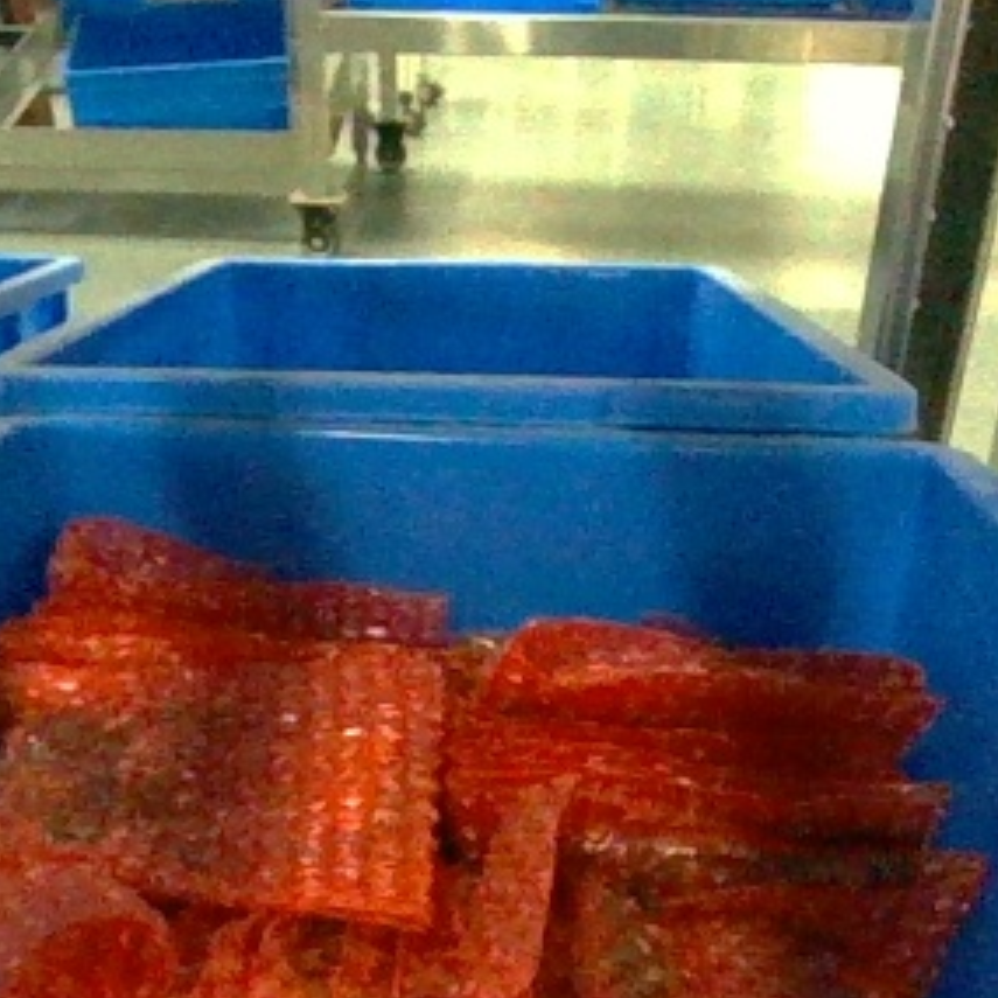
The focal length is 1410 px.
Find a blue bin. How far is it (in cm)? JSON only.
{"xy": [253, 341], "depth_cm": 92.0}
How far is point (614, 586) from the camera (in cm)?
51.5
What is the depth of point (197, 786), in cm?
39.2
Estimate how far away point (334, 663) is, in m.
0.440
